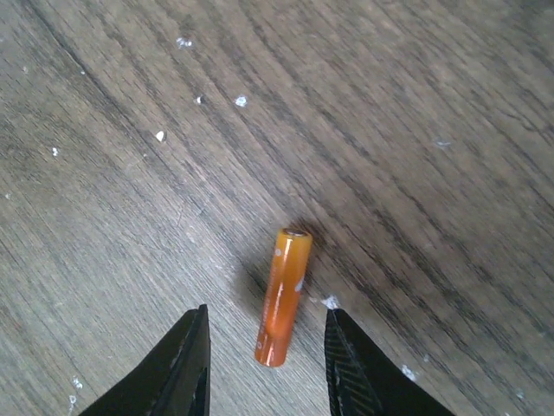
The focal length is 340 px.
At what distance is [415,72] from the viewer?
0.303ft

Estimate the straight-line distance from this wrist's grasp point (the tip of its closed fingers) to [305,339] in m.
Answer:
0.020

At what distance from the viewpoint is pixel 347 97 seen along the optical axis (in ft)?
0.319

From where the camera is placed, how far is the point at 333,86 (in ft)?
0.320

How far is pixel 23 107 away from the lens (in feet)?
0.403

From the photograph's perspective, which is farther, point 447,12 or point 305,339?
point 305,339

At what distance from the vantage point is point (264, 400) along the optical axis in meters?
0.117

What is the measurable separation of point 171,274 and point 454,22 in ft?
0.377

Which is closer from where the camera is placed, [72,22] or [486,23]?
[486,23]

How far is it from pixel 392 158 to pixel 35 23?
12.9 centimetres

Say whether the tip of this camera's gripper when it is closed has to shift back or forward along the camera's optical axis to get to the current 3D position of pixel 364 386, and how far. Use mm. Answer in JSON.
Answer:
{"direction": "back", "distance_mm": 36}

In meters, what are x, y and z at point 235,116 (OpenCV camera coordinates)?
(-0.013, -0.029, 0.106)

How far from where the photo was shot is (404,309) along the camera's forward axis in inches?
4.02

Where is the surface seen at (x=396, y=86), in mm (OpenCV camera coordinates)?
(34, -34, 94)

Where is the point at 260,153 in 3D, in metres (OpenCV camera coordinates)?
(-0.004, -0.017, 0.105)

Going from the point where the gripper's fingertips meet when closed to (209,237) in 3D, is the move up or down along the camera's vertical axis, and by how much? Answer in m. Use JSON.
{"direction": "up", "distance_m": 0.024}

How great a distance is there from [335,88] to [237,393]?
0.107 meters

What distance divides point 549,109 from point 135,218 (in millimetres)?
128

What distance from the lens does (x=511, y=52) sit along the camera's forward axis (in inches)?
3.41

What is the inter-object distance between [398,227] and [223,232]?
55 mm

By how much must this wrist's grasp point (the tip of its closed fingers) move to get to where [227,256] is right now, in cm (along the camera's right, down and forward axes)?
(-1.8, -1.8, 1.8)

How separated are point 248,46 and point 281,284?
7.2cm

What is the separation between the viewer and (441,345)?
101 mm

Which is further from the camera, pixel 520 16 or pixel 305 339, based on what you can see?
pixel 305 339

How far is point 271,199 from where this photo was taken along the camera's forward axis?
0.350 ft
